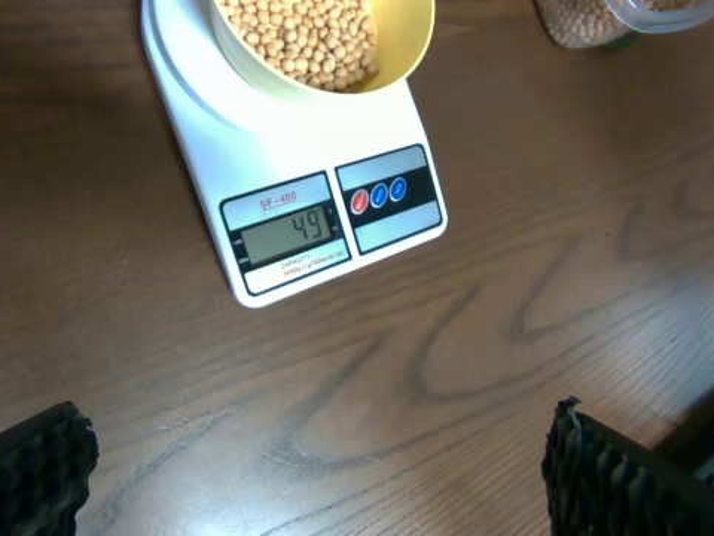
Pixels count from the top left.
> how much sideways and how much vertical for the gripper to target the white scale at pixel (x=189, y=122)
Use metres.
0.073 meters left and 0.028 meters up
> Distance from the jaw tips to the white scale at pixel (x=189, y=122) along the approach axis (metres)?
about 0.197 meters
